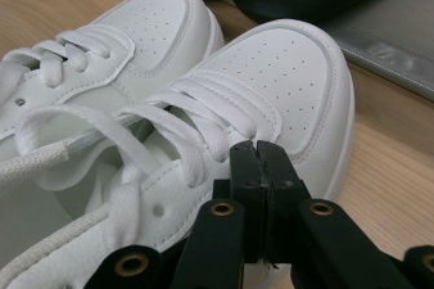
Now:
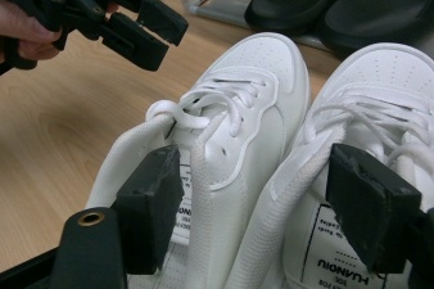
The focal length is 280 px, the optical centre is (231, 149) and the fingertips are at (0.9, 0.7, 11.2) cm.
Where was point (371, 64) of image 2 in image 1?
[255, 48]
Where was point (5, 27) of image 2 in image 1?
out of view
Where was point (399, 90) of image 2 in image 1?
[247, 93]
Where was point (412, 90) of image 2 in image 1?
[267, 96]
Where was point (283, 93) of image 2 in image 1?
[136, 69]
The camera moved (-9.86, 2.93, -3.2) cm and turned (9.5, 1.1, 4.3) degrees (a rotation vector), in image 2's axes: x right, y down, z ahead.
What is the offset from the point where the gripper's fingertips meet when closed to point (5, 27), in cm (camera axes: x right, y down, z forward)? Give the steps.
Same point in image 1: out of view, so can't triangulate
Estimated depth ≈ 19.4 cm
Right of the camera ≈ -15.8 cm
Down from the camera ≈ -8.6 cm
From the fingertips = (right, down, depth) − fingertips = (-15.8, -8.6, 19.4) − (0.9, 0.7, 11.2) = (-16.7, -9.3, 8.2) cm
Would the fingertips close on that exact spot? no
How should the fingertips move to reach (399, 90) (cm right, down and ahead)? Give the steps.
Same point in image 1: (247, 93)
Lens distortion: small
Without the rotation = (247, 93) rotated by (-9.5, -1.1, -4.3) degrees = (239, 139)
Disparity in x = 239 − 399 = -160 px
Pixels from centre = 239 − 231 = 8 px
Depth = (focal length × move right − pixels from centre × move ahead) ÷ disparity = (280 × (-9.86) − 8 × (-3.2)) ÷ (-160) = (-2760.8 − (-25.6)) ÷ (-160) = -2735.2 ÷ (-160) = 17.1 cm
Right of the camera ≈ 10.4 cm
Down from the camera ≈ -3.7 cm
From the fingertips = (right, down, depth) − fingertips = (10.4, -3.7, 17.1) − (0.9, 0.7, 11.2) = (9.5, -4.4, 5.9) cm
Would the fingertips close on that exact spot? no
